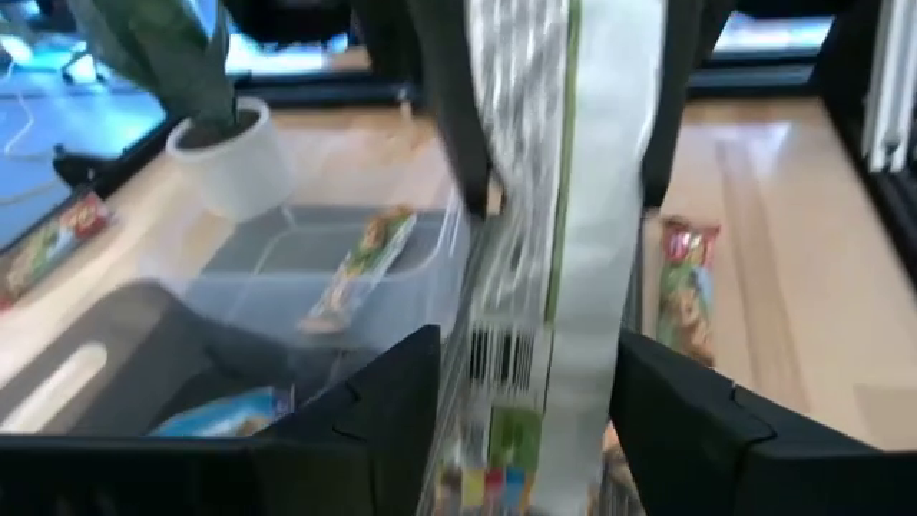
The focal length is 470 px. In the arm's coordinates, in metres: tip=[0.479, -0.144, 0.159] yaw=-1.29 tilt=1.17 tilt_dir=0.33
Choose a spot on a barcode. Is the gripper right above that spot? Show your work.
Barcode: at (503, 357)
Where the gripper would land: (505, 343)
Error right in the picture ≈ -0.001 m
Error up in the picture ≈ -0.014 m
Picture right, in the arm's axes = (cos(yaw), sin(yaw)) = (cos(-1.29), sin(-1.29)) = (0.277, -0.961)
Picture up, in the arm's axes = (-sin(yaw), cos(yaw)) = (0.961, 0.277)
Move = error right · picture right + error up · picture up = -0.001 · (0.277, -0.961) + (-0.014) · (0.961, 0.277) = (-0.014, -0.003) m
Goal = tip + move = (0.479, -0.144) + (-0.014, -0.003) = (0.465, -0.147) m
Length of the move = √((-0.014)² + (-0.003)²) = 0.014 m
Lined up (within 0.02 m)? 0.014 < 0.02, so yes
